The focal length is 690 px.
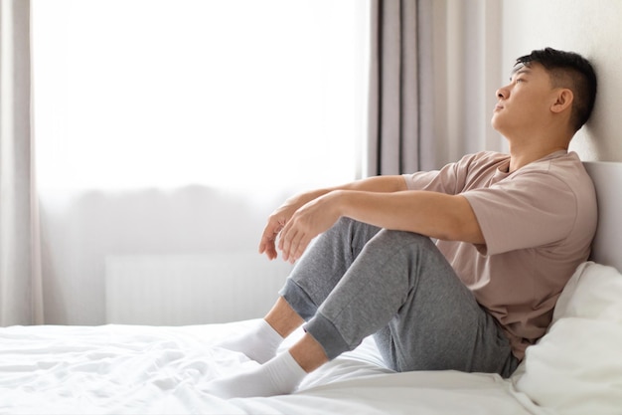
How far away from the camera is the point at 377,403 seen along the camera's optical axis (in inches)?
56.3

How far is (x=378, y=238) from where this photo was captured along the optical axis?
1.56 metres

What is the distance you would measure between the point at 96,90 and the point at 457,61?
4.97 feet

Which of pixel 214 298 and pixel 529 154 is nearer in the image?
pixel 529 154

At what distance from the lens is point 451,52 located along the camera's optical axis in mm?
2980

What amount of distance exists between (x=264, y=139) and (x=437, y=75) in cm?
81

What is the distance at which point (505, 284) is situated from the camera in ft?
5.56

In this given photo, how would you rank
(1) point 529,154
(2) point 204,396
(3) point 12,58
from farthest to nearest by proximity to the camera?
(3) point 12,58
(1) point 529,154
(2) point 204,396

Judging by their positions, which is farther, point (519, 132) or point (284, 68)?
point (284, 68)

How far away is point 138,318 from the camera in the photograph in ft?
9.34

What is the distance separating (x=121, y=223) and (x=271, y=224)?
115 cm

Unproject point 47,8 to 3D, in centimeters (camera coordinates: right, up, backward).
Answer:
(-105, 79, -275)

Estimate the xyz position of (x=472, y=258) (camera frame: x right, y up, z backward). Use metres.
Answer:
(0.43, -0.13, -1.83)

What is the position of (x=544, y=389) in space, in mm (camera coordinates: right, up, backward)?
(484, -376, -1431)

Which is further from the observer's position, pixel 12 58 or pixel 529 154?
pixel 12 58

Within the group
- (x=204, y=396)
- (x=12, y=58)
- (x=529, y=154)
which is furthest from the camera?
(x=12, y=58)

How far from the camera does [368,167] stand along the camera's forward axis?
9.41 feet

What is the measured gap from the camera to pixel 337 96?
9.81 feet

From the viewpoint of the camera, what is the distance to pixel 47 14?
2748mm

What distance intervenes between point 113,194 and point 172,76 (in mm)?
540

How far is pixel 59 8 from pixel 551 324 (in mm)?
2208

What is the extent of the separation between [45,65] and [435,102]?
64.0 inches

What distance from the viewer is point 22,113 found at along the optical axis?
2.67m
